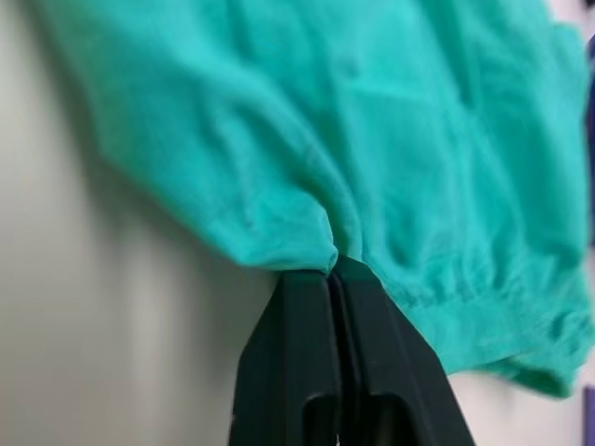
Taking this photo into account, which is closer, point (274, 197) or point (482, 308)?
point (274, 197)

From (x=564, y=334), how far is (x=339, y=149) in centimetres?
15.4

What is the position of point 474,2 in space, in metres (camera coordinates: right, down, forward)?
(0.063, -0.079, 0.152)

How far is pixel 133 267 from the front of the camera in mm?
79

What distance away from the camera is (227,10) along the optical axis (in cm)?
7.9

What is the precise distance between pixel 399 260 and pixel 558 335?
0.381 ft

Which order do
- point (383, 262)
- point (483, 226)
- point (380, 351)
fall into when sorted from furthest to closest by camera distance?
point (483, 226)
point (383, 262)
point (380, 351)

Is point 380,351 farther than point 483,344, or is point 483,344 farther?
point 483,344

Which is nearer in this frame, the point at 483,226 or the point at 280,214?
the point at 280,214

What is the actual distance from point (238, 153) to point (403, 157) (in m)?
0.055

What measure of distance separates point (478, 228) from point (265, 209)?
0.094 meters

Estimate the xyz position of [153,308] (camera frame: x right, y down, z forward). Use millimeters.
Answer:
(-28, 17, 81)

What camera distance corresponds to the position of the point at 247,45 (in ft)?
0.267

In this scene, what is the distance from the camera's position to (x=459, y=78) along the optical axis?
151 millimetres

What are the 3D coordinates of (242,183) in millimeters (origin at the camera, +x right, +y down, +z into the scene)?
(-10, -7, 76)

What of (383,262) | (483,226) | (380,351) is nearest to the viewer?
(380,351)

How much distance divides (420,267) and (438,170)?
1.12 inches

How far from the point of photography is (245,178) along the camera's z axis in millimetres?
76

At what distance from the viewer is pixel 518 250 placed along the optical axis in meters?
0.159

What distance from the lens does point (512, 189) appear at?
0.165 meters

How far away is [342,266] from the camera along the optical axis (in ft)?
0.267

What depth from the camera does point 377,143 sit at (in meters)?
0.107

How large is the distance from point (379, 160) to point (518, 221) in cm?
8.7
